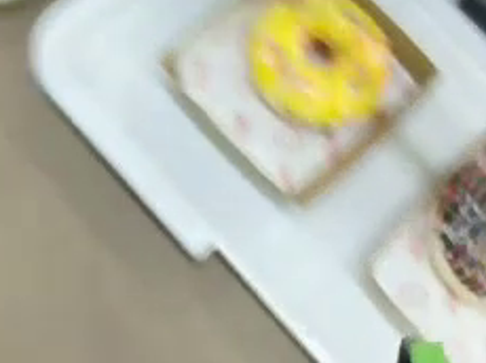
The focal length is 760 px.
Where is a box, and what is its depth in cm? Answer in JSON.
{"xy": [296, 159], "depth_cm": 49.1}
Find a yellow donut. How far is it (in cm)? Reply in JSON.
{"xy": [315, 47], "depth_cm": 48.8}
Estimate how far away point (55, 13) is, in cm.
49.1
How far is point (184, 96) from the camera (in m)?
0.491
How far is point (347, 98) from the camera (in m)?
0.475
